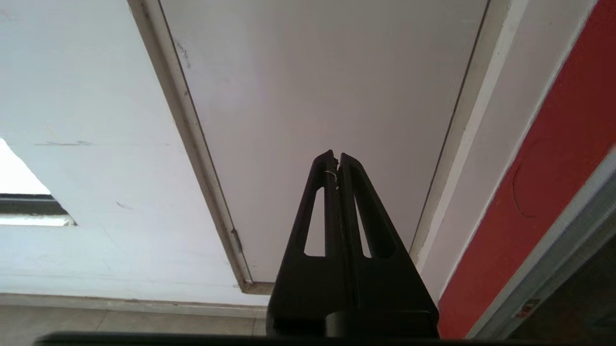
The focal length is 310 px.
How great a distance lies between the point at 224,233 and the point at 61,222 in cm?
47.4

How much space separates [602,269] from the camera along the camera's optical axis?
0.53m

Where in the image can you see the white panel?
[317,87]

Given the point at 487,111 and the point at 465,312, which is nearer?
the point at 487,111

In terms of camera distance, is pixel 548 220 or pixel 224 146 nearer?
pixel 548 220

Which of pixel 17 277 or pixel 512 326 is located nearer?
pixel 512 326

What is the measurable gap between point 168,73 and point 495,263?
75.9 centimetres

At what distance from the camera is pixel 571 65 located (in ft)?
1.49

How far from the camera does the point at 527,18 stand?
0.44 m

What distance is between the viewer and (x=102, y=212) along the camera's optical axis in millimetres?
820

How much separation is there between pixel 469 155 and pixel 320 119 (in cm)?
30.0

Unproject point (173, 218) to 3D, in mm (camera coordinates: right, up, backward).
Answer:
(-360, -116, -817)

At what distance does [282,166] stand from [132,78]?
13.11 inches

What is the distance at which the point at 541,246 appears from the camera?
51.3 centimetres

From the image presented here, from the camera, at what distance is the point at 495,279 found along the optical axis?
0.65m

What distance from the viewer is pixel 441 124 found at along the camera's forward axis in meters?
0.60

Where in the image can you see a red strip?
[544,191]

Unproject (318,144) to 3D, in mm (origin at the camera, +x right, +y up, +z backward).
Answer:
(18, 63, -657)

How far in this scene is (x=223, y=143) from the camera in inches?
26.33
